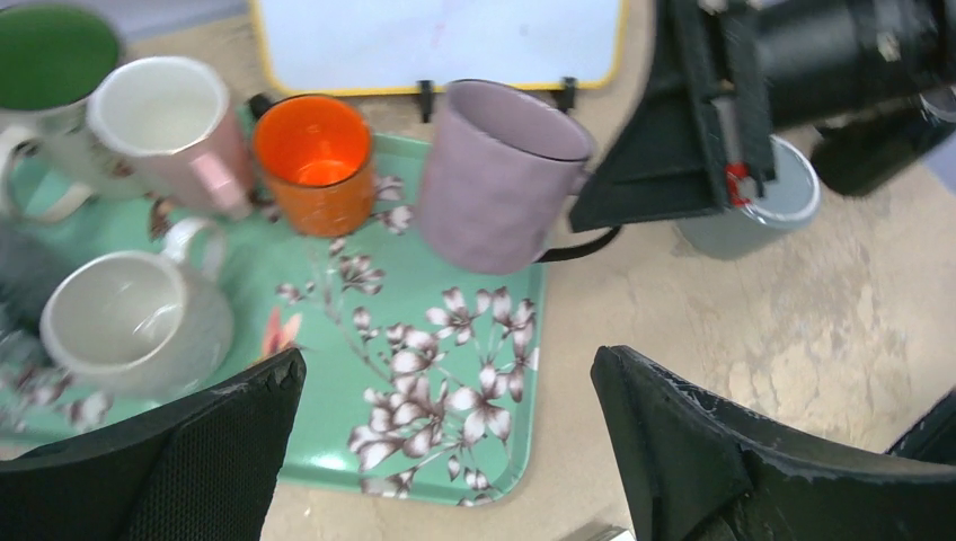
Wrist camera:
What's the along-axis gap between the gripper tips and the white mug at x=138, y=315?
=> around 12.3 cm
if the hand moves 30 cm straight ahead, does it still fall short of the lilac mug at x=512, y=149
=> no
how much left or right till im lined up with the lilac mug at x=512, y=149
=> right: 2.1 cm
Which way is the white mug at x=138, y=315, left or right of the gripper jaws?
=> left
